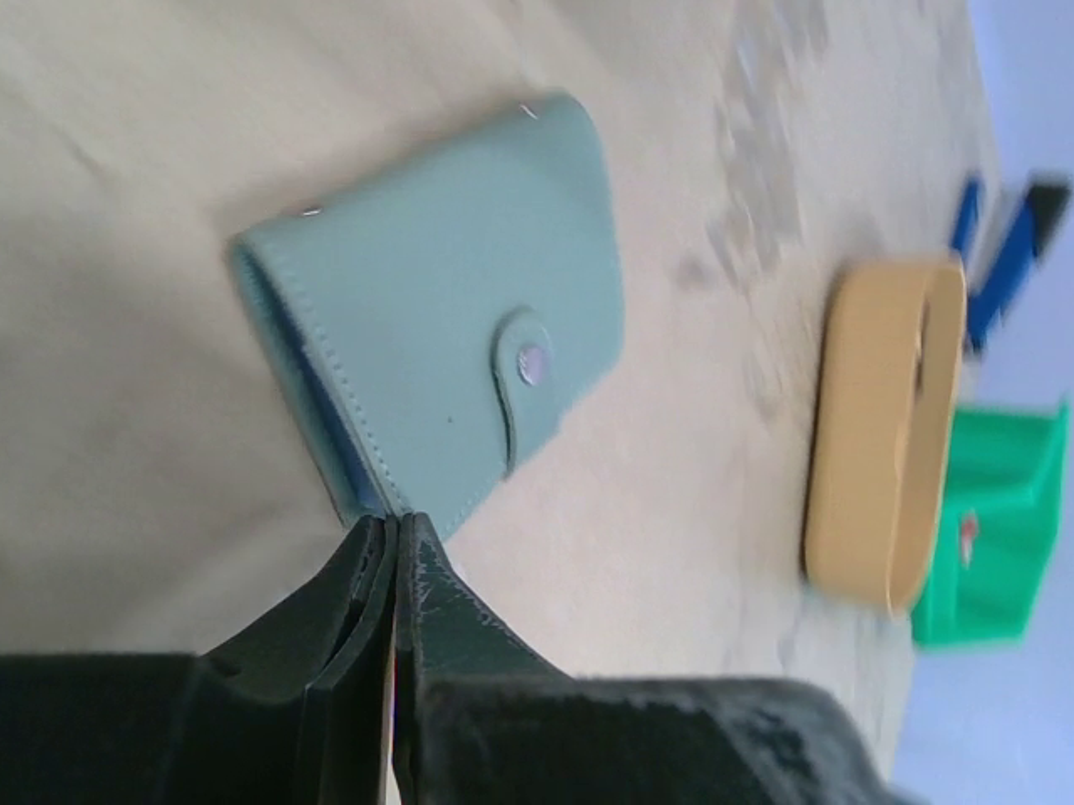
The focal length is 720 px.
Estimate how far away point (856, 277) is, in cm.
36.1
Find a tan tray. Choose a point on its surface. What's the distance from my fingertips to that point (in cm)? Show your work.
Where the fingertips would meet: at (397, 531), depth ≈ 14.8 cm
Tan tray: at (901, 297), depth ≈ 34.1 cm
Ahead = object depth - fingertip depth = 34.1 - 14.8 = 19.3 cm
Right of the fingertips ≈ 23.1 cm
Down from the fingertips ≈ -7.8 cm
Total distance = √(ahead² + right² + down²) = √(19.3² + 23.1² + (-7.8)²) = 31.1 cm
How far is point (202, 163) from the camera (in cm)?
13.4
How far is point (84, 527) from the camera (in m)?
0.128
